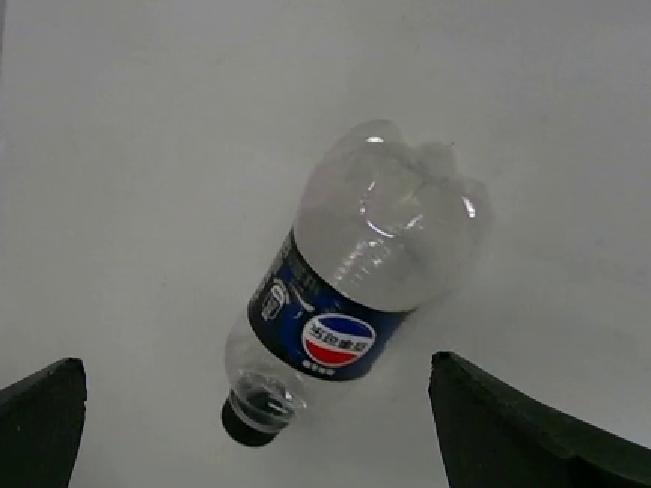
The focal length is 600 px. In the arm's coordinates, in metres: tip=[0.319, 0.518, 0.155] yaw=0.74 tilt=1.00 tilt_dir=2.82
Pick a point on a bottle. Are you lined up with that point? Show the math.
Bottle: at (391, 225)
Going straight down, the gripper lands at: (443, 323)
Error right in the image: about -0.001 m
Error up in the image: about 0.039 m
Image right, in the arm's axes = (cos(yaw), sin(yaw)) = (cos(0.74), sin(0.74)) = (0.738, 0.674)
Image up, in the arm's axes = (-sin(yaw), cos(yaw)) = (-0.674, 0.738)
Move = error right * image right + error up * image up = -0.001 * (0.738, 0.674) + 0.039 * (-0.674, 0.738) = (-0.027, 0.028) m
New position = tip + move = (0.319, 0.518) + (-0.027, 0.028) = (0.292, 0.546) m
Distance to move = sqrt((-0.027)^2 + 0.028^2) = 0.039 m
Lined up (within 0.02 m)? 0.039 >= 0.02, so no
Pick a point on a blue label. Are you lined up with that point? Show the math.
Blue label: at (321, 332)
Going straight down, the gripper lands at: (443, 323)
Error right in the image: about -0.023 m
Error up in the image: about 0.002 m
Image right, in the arm's axes = (cos(yaw), sin(yaw)) = (cos(0.74), sin(0.74)) = (0.738, 0.674)
Image up, in the arm's axes = (-sin(yaw), cos(yaw)) = (-0.674, 0.738)
Move = error right * image right + error up * image up = -0.023 * (0.738, 0.674) + 0.002 * (-0.674, 0.738) = (-0.018, -0.014) m
New position = tip + move = (0.319, 0.518) + (-0.018, -0.014) = (0.301, 0.504) m
Distance to move = sqrt((-0.018)^2 + (-0.014)^2) = 0.023 m
Lined up (within 0.02 m)? 0.023 >= 0.02, so no
